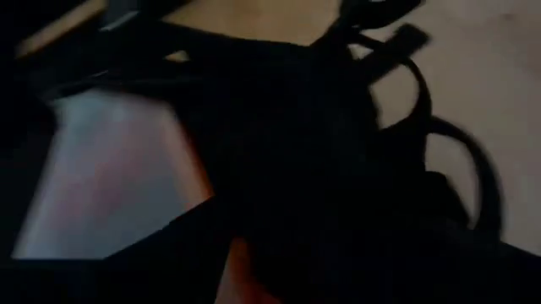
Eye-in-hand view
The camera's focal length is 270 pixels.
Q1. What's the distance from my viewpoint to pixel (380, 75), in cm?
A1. About 21.7 cm from the camera.

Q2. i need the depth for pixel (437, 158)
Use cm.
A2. Around 17.5 cm.

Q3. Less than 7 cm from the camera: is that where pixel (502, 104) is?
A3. No.

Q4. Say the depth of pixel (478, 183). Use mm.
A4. Depth: 161 mm.

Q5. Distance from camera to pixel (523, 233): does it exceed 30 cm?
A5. No.

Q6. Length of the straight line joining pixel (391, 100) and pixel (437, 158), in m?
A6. ~0.055 m

